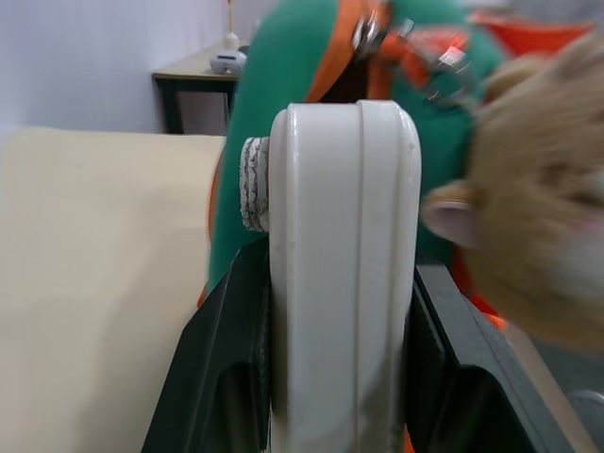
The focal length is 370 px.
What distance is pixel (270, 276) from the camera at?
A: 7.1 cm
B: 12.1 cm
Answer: A
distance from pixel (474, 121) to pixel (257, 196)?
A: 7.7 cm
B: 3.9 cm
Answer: A
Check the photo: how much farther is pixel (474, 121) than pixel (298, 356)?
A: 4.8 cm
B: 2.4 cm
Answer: A
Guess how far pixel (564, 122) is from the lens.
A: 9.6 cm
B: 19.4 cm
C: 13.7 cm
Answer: A
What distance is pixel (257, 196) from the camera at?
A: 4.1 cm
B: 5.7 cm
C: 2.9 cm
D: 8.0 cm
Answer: D
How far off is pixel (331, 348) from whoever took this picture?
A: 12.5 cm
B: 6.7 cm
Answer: B
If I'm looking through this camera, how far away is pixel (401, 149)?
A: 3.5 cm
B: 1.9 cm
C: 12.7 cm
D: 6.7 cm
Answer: D
